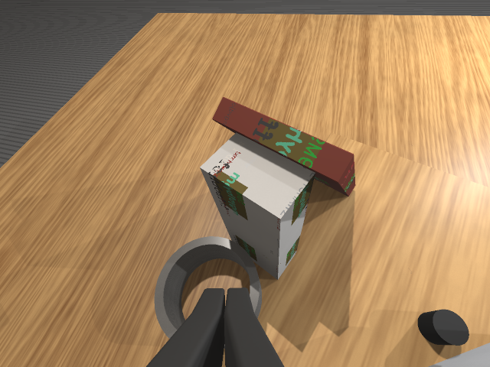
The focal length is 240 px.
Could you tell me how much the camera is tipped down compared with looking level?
~56°
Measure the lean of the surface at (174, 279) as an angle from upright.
~0°
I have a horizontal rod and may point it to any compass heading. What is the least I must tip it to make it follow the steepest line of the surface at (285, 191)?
~0°
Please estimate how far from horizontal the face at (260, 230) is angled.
~90°
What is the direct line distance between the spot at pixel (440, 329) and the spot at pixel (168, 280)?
~230mm
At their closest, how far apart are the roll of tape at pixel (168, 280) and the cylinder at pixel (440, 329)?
~141mm
